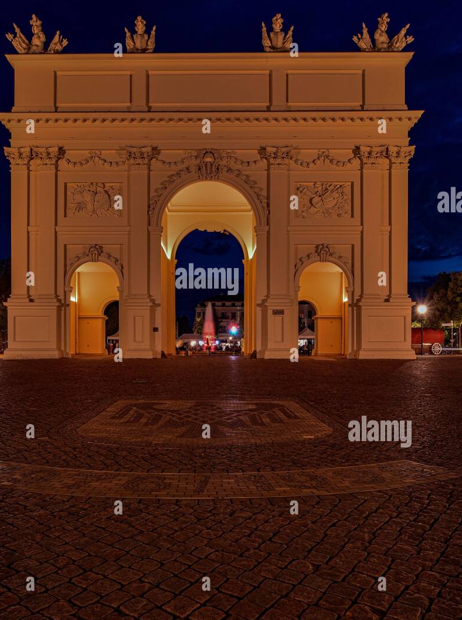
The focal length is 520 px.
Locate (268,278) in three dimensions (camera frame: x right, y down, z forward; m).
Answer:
(2.01, -1.67, 27.88)

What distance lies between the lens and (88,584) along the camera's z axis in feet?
10.1

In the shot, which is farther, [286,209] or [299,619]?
[286,209]

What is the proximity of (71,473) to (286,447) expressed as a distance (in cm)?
270

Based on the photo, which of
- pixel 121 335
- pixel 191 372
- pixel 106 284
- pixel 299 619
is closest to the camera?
pixel 299 619

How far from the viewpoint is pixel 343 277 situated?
111 feet

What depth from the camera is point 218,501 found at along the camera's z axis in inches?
179

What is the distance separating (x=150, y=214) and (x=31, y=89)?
9535 millimetres

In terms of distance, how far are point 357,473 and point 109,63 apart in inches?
1102

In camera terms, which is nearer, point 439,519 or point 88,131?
point 439,519

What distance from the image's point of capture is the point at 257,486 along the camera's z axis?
4993 millimetres

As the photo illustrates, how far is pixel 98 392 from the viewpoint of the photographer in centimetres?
1207

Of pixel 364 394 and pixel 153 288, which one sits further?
pixel 153 288

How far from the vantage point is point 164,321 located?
3025 centimetres

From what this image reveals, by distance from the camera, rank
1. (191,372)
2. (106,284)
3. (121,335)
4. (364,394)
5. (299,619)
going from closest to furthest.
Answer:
(299,619)
(364,394)
(191,372)
(121,335)
(106,284)

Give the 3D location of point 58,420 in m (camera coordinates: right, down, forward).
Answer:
(-2.80, 1.79, 8.30)

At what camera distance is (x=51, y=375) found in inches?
650

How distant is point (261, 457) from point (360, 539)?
2.42 metres

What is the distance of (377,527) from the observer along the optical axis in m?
4.06

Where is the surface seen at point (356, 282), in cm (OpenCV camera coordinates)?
(672, -148, 2816)

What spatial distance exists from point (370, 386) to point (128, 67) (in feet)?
74.9

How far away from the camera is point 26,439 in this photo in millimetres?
6855

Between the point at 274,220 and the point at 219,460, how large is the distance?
22982 millimetres
